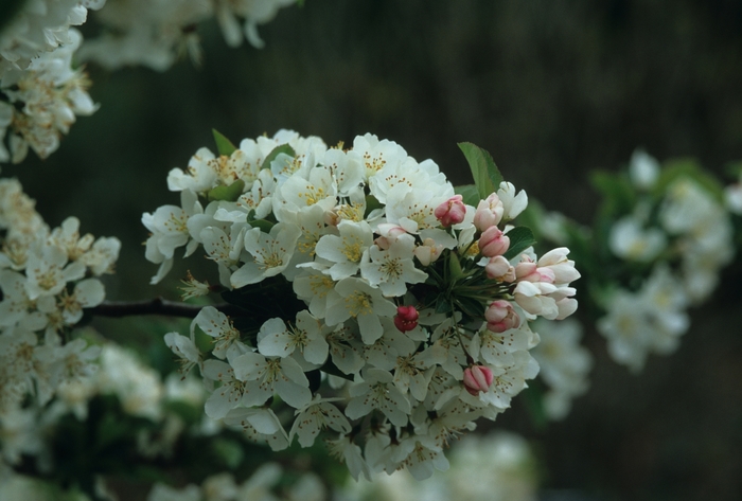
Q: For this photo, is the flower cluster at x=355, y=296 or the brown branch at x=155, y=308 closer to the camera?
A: The flower cluster.
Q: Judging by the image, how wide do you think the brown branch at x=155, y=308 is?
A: 0.7 cm.
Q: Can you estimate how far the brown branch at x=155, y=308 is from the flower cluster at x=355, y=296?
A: 12.3 cm.
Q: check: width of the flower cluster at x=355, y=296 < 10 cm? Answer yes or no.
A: No.
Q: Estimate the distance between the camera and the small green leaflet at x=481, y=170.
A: 48.8 cm.
